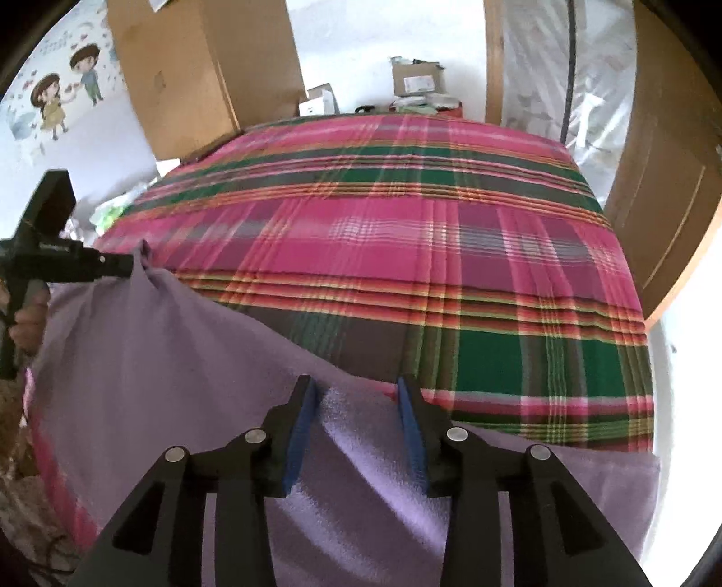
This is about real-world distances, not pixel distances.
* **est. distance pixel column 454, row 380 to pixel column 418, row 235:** 113 millimeters.
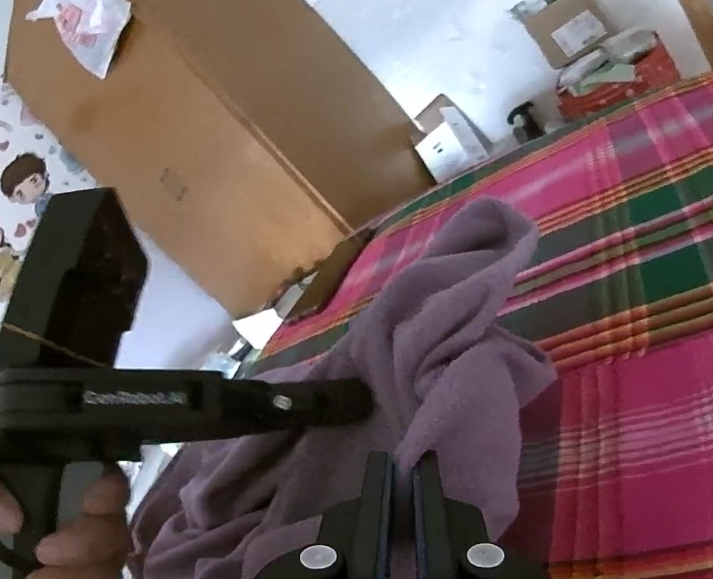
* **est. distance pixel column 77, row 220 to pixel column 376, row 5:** 1419 millimeters.
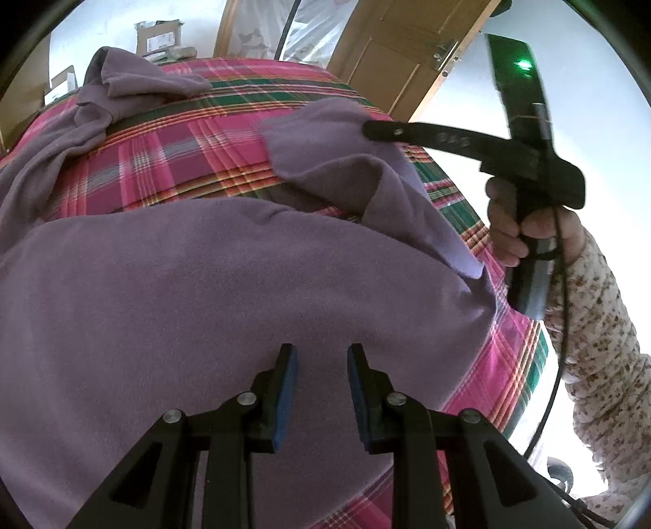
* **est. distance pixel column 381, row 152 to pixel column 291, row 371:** 186 millimeters.
